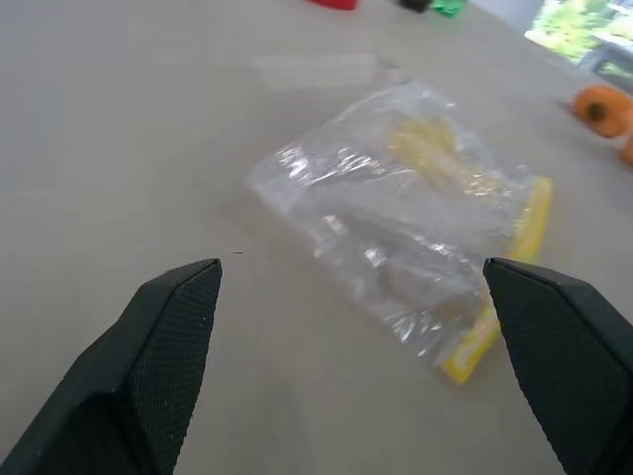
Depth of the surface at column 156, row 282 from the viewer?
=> 79 millimeters
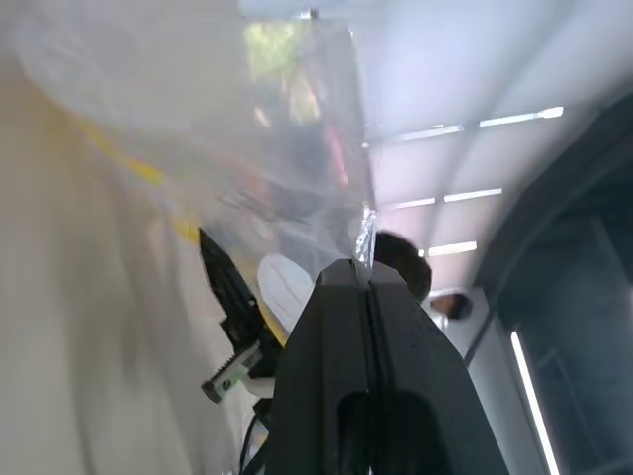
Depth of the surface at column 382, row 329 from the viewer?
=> 68 millimeters
